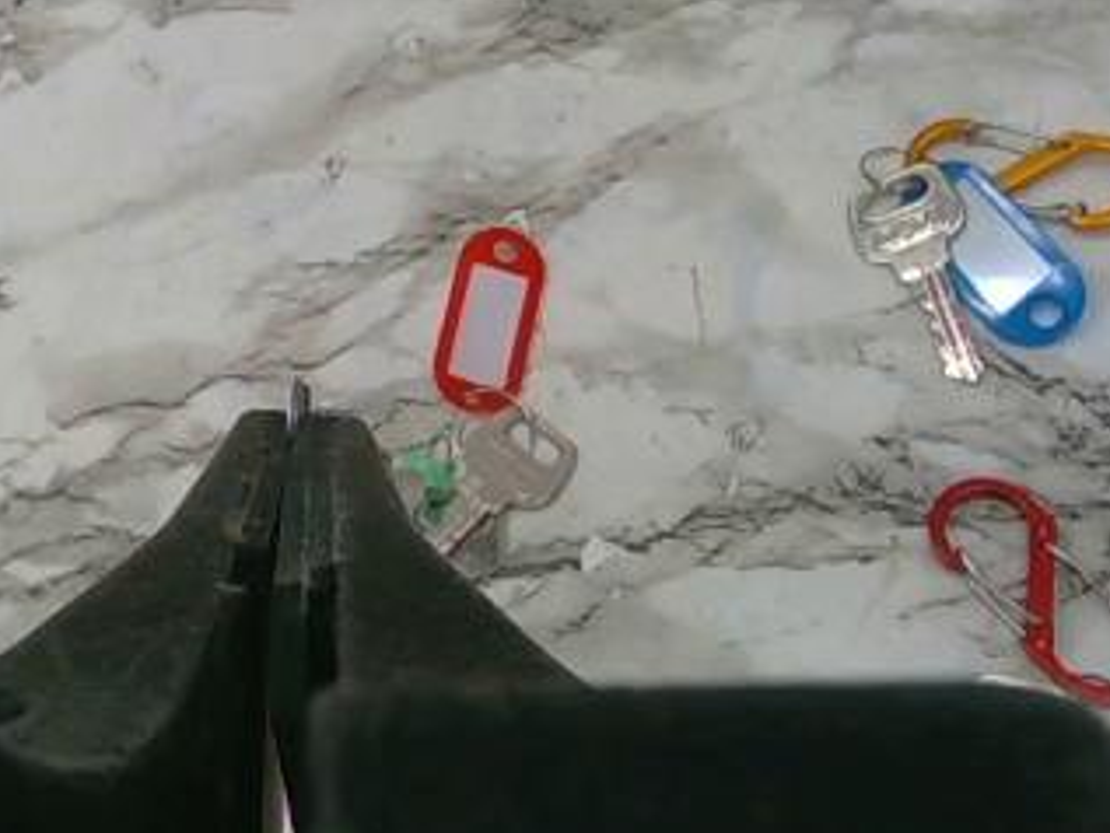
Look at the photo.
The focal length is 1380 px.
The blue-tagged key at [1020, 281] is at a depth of 29.9 centimetres.
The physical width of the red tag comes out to 2.2 centimetres.
